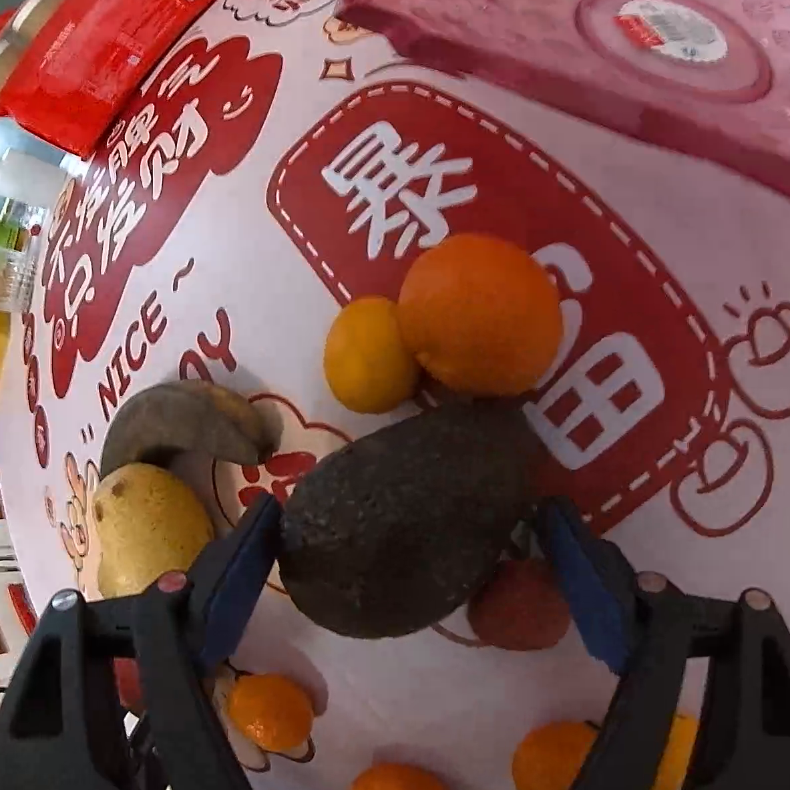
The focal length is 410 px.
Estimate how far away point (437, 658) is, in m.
0.128
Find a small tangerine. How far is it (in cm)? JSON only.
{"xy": [365, 354], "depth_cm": 11.6}
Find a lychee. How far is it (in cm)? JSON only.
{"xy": [519, 605], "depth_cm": 10.2}
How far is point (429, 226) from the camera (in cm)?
14.0
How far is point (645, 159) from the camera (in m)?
0.112
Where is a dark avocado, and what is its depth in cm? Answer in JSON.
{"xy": [401, 523], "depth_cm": 9.1}
